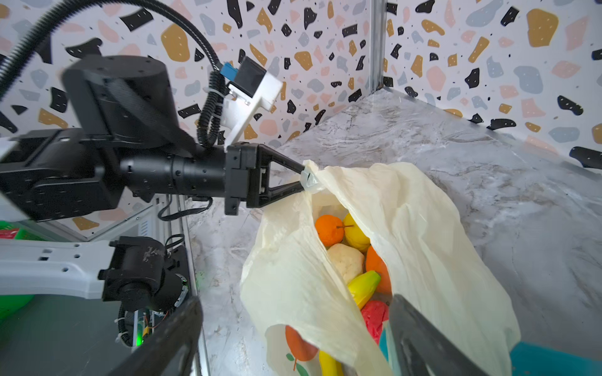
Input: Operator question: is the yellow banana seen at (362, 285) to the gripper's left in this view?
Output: Nope
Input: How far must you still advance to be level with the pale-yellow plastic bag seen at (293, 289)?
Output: 6.2 centimetres
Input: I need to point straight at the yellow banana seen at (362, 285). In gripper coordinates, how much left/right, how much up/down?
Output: Right 9.2 centimetres, down 15.2 centimetres
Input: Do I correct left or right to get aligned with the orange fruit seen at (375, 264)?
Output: Right
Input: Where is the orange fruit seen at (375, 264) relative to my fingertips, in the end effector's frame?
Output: Right 11.9 centimetres, down 14.9 centimetres, forward 16.5 centimetres
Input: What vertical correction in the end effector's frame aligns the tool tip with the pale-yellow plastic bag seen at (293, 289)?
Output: Down 6.7 centimetres
